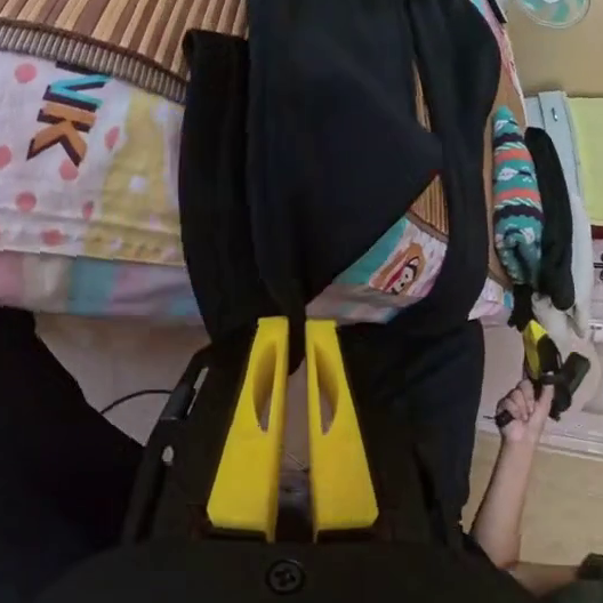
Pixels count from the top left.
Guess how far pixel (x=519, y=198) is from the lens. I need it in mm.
557 mm

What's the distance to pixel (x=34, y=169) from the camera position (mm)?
94 mm

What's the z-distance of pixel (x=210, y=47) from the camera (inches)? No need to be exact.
4 in

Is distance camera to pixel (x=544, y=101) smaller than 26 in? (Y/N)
N

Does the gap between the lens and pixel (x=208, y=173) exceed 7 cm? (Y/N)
Y

